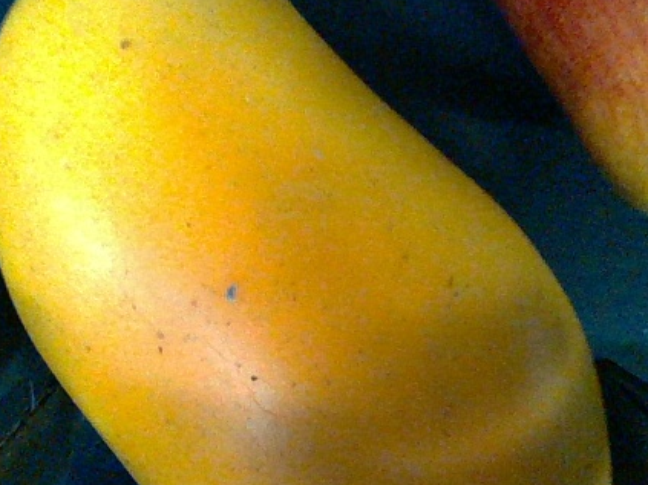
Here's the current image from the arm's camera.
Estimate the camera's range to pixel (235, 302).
It's roughly 0.068 m from the lens.
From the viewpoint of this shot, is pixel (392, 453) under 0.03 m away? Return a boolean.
false
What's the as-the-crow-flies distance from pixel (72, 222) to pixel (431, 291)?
Estimated: 0.042 m.
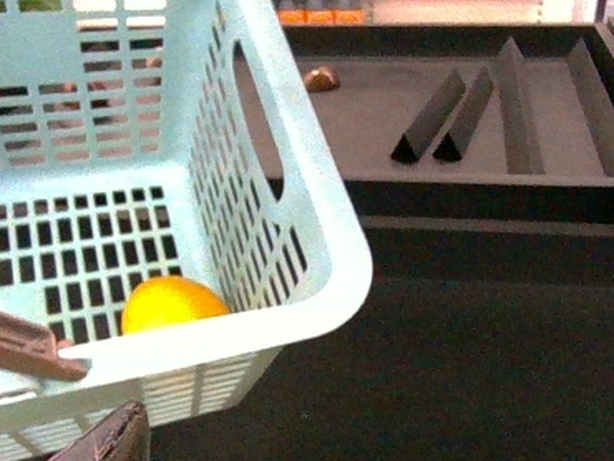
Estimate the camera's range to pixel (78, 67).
It's roughly 0.458 m from the lens.
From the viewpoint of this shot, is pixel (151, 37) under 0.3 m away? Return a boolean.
false
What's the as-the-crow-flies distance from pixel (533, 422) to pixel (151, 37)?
Estimated: 0.448 m.
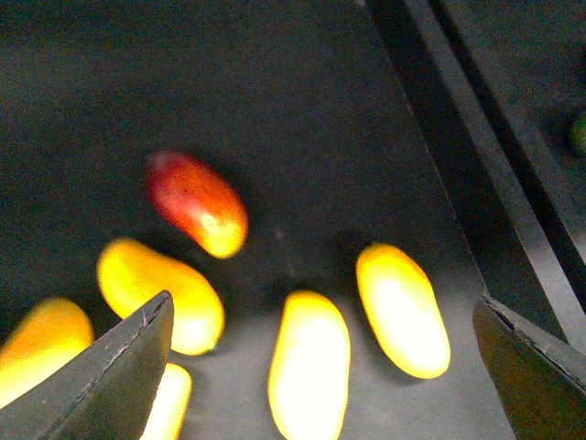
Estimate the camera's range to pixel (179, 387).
It's roughly 0.283 m from the lens.
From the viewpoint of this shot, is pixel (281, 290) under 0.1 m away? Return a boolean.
false
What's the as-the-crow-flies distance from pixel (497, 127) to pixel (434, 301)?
Estimated: 0.198 m.
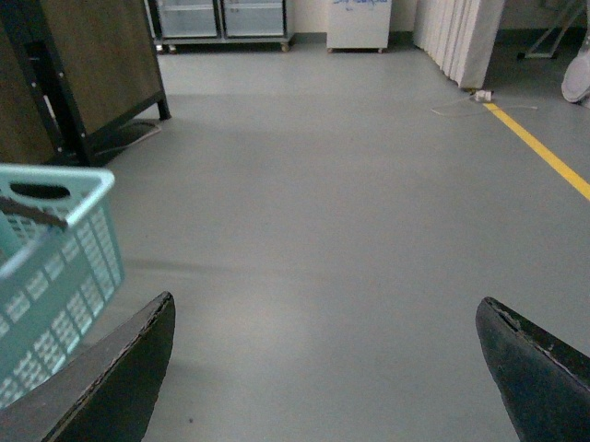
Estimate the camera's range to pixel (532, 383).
It's roughly 0.079 m from the lens.
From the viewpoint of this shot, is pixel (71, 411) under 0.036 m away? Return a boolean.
false
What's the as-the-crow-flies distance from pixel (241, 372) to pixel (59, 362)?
Estimated: 0.298 m.
